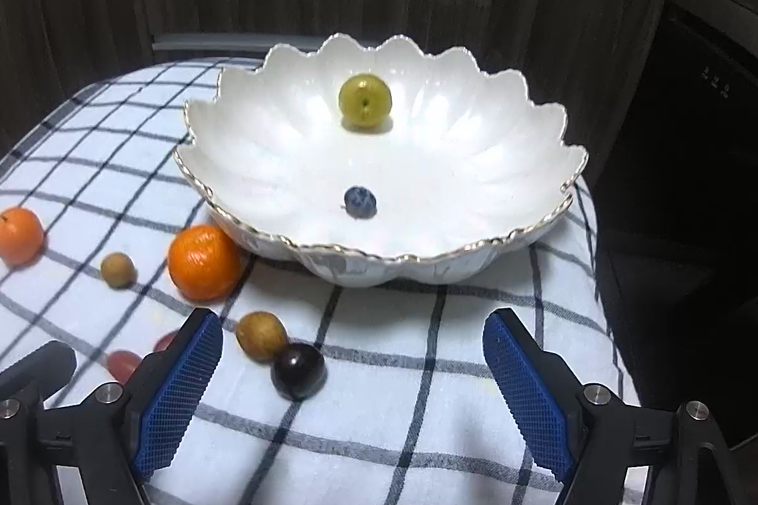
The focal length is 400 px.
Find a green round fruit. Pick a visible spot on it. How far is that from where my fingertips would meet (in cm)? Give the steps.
Where the fingertips would meet: pixel (355, 313), depth ~ 12.9 cm
Green round fruit: pixel (365, 100), depth ~ 33.8 cm
Ahead = object depth - fingertip depth = 33.8 - 12.9 = 20.9 cm
Right of the fingertips ~ 1.1 cm
Down from the fingertips ~ -12.7 cm
Distance = sqrt(ahead**2 + right**2 + down**2) = sqrt(20.9**2 + 1.1**2 + (-12.7)**2) = 24.5 cm
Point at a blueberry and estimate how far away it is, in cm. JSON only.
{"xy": [361, 202], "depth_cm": 26.5}
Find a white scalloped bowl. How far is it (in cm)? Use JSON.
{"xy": [284, 120], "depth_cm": 34.8}
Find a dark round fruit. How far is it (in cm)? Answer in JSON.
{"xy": [298, 370], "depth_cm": 17.5}
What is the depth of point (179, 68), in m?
0.470
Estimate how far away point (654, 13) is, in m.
0.471
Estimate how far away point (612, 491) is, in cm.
4.4
